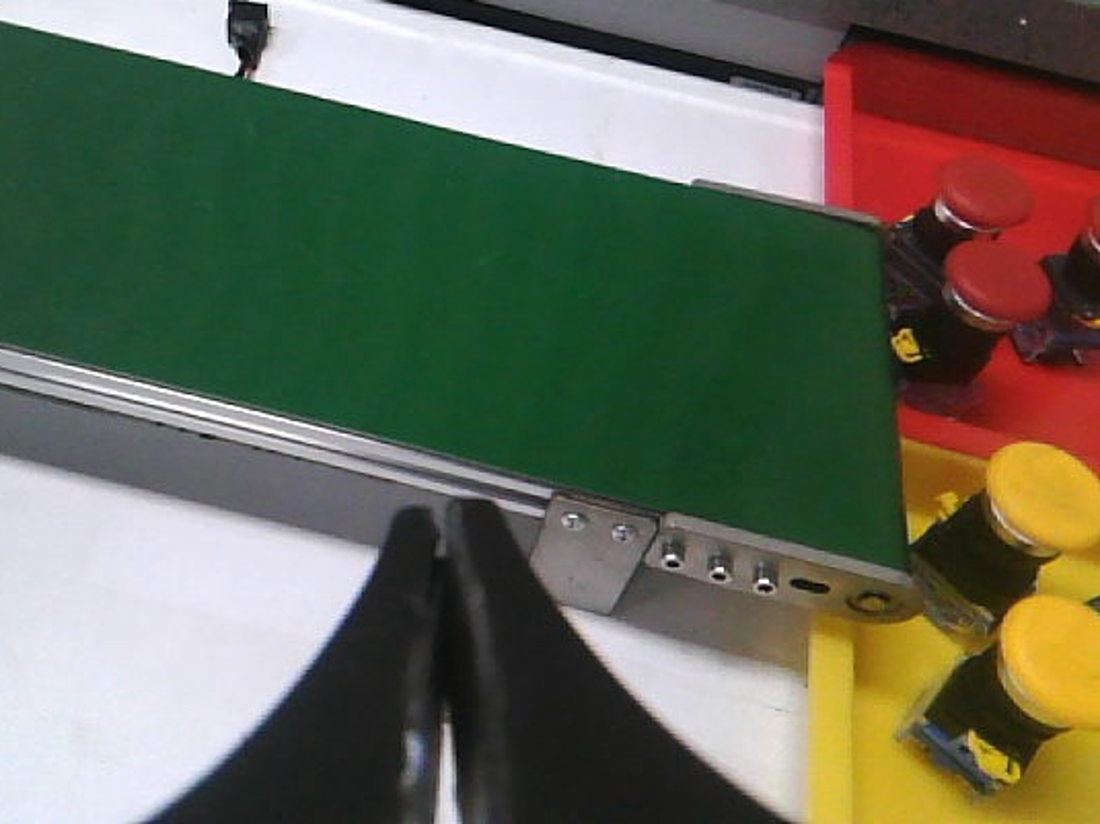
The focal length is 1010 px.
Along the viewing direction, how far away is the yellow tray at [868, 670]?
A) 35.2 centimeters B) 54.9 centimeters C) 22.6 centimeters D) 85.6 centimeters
A)
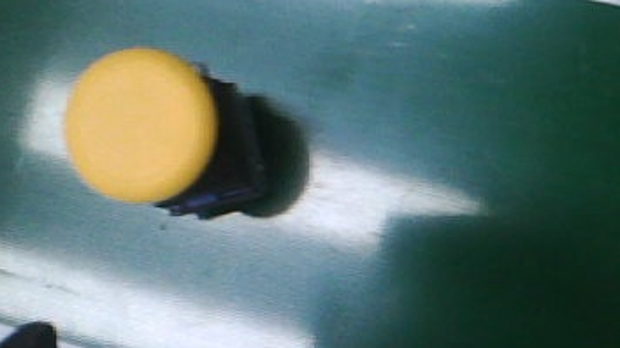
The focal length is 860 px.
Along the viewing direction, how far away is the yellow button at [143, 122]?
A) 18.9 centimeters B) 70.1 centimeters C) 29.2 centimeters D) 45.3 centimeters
A)
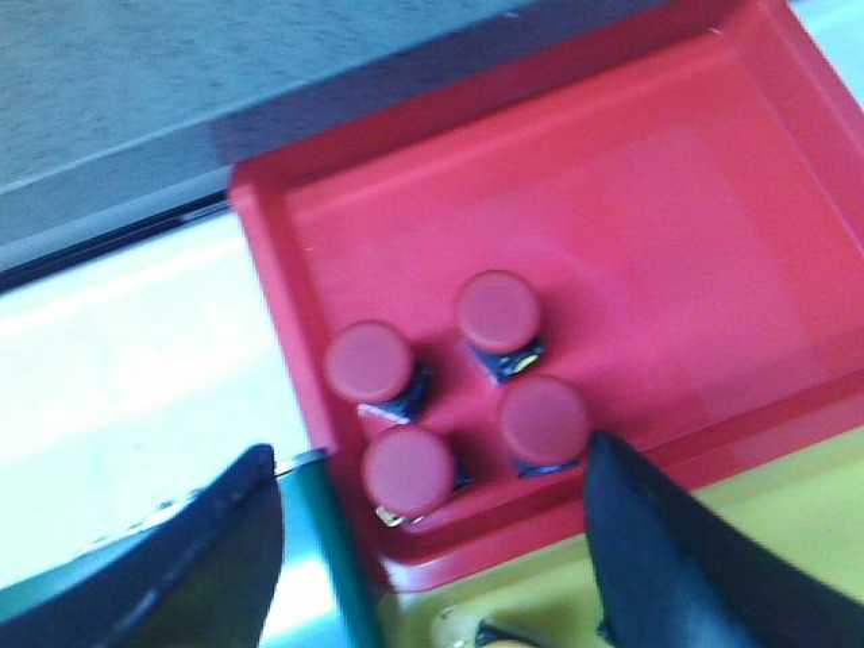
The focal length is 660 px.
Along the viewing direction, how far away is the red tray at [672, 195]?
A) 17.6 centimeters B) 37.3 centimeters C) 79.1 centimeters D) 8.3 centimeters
B)
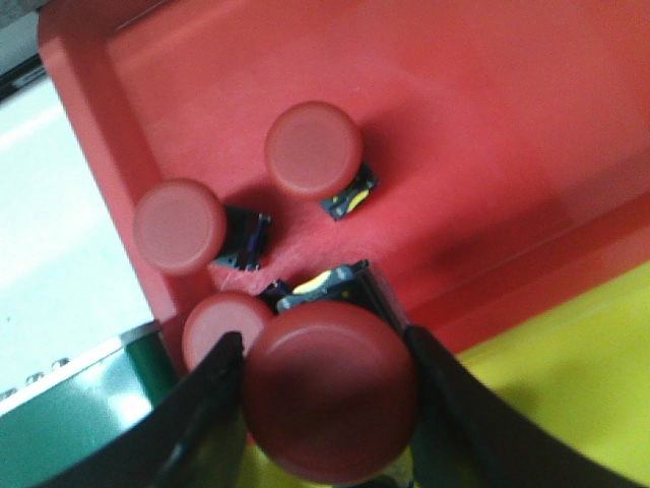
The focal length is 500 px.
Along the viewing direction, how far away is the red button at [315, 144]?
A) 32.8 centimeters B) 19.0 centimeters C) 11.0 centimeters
B)
